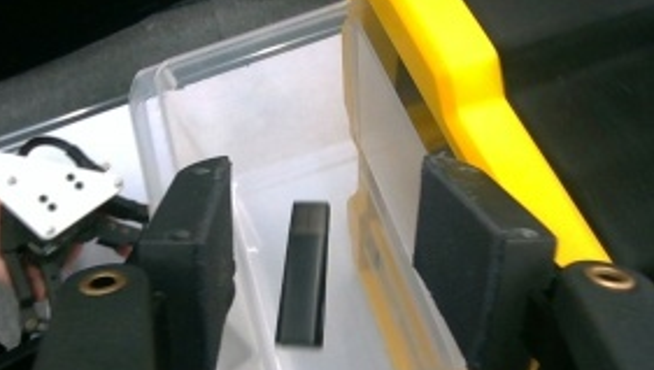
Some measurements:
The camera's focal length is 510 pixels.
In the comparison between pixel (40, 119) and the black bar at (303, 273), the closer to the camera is the black bar at (303, 273).
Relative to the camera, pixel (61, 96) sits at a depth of 130cm.
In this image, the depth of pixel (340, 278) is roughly 43cm.
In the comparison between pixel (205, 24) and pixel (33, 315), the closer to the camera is pixel (33, 315).
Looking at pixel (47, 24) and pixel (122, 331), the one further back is pixel (47, 24).
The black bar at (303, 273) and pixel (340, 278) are 23cm apart.
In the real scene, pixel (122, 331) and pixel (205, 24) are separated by 141cm, point to point.
